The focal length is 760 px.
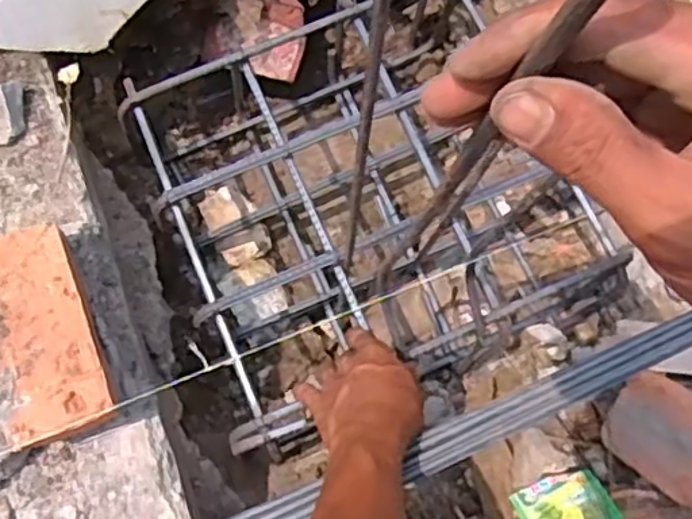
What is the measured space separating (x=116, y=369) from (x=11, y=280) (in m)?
0.105

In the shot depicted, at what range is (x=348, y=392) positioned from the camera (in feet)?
1.890

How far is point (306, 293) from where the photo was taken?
92.6cm

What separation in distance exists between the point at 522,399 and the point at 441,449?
7.6cm

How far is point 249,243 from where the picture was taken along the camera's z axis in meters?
0.907

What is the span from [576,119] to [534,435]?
1.963 feet

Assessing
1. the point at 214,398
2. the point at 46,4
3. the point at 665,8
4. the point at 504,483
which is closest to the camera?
the point at 665,8

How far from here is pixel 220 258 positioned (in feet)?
2.949

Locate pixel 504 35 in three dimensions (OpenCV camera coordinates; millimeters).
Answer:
(45, -64, 221)

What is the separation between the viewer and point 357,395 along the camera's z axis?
56.4 centimetres

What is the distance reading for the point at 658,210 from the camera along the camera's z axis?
0.713ft

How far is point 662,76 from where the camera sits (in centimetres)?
21.3

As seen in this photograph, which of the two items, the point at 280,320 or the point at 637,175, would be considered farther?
the point at 280,320

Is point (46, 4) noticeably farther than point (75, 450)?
Yes

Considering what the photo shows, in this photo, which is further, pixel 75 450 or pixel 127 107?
pixel 127 107

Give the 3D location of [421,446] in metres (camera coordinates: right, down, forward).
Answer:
(0.054, 0.138, 0.579)

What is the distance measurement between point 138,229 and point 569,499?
1.559ft

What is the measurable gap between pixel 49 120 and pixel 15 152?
0.135 feet

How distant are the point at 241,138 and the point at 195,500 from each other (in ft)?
1.473

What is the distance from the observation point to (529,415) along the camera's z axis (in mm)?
579

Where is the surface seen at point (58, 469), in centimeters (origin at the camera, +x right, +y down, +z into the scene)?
(-22.6, 16.6, 58.8)

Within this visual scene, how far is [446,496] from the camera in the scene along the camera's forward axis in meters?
0.749

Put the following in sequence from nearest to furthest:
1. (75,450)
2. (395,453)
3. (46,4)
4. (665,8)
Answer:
(665,8), (395,453), (75,450), (46,4)
